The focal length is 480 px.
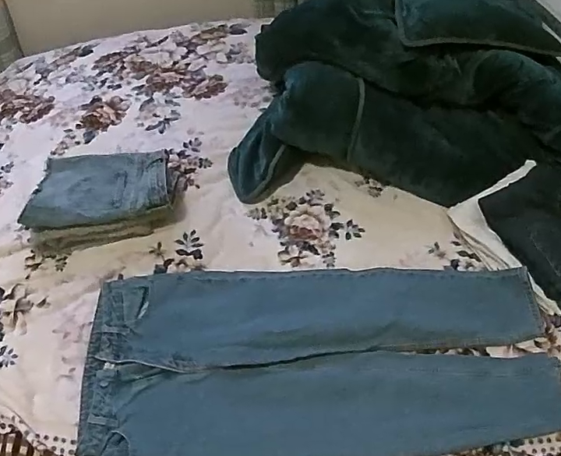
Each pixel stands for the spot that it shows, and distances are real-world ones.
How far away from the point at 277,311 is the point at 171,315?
0.198 m

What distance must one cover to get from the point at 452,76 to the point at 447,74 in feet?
0.036

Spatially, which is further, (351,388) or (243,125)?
(243,125)

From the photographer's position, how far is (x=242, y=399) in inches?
28.74

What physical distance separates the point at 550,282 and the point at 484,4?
2.160 ft

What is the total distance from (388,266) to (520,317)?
280mm

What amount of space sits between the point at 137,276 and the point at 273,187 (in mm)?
358

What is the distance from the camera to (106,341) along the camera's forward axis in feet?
2.696

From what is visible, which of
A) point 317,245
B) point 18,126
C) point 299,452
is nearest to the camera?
point 299,452

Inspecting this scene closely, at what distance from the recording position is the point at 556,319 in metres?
0.823

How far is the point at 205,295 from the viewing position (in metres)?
0.884

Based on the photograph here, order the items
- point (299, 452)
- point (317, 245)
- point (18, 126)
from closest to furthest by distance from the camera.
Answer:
point (299, 452) < point (317, 245) < point (18, 126)

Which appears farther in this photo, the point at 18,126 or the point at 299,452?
the point at 18,126

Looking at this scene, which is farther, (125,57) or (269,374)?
(125,57)

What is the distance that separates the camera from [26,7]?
1.781 meters

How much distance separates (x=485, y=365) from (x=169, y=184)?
27.84 inches

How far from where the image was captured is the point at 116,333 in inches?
32.78

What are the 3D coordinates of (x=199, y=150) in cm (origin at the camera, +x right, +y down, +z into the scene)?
(-20.2, -19.9, 118.4)

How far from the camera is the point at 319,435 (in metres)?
0.681

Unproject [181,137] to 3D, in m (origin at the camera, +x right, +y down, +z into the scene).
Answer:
(-0.259, -0.242, 1.225)

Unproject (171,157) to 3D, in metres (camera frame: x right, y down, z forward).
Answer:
(-0.272, -0.181, 1.172)

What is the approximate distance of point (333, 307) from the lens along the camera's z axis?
0.851m

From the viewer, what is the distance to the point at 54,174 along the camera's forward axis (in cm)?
99.8
